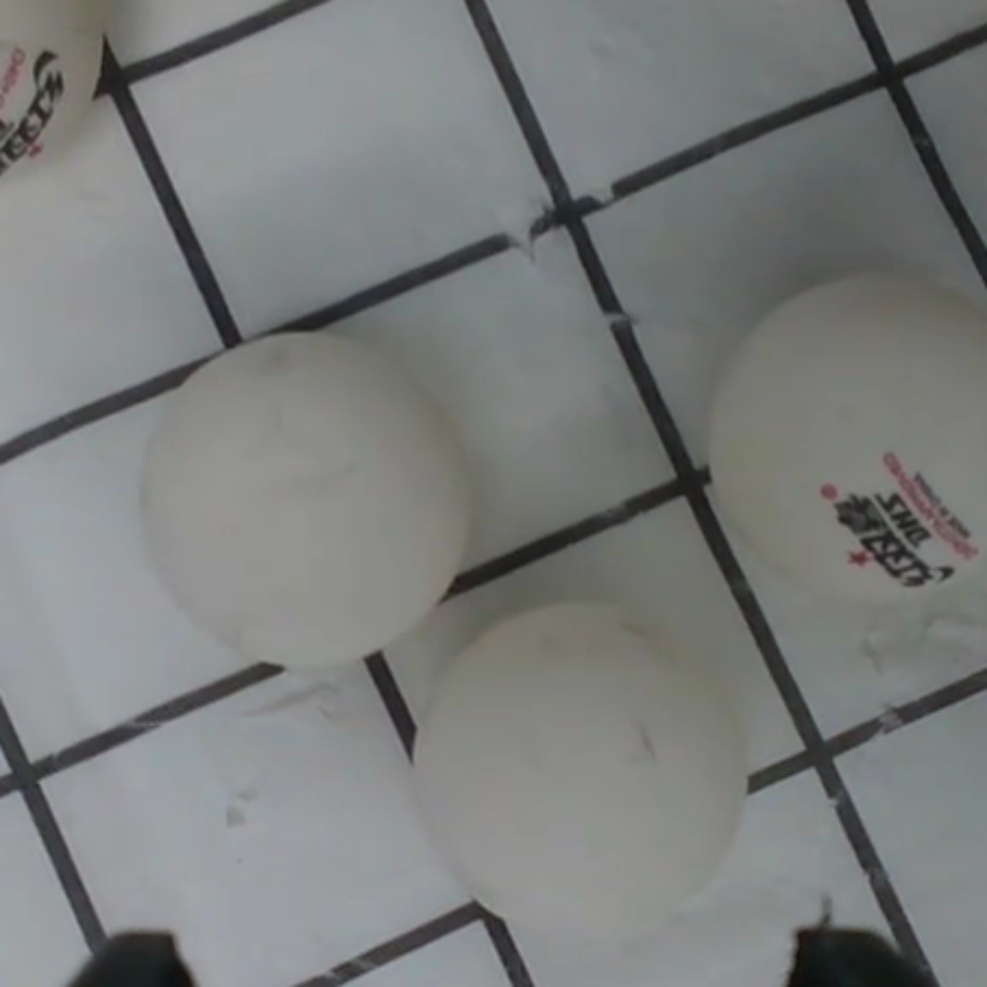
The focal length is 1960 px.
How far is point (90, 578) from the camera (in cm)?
25.3
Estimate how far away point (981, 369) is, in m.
0.228
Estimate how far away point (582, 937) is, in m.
0.231
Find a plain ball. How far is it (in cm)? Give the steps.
Pixel: (303, 456)
Edges: (253, 343), (357, 657)
Size in the image = √((357 - 253)² + (657 - 343)²) = 331 px
Real size ≈ 3.8 cm
Depth = focal length · real size / size in the image = 1960 · 3.8 / 331 = 22.5 cm
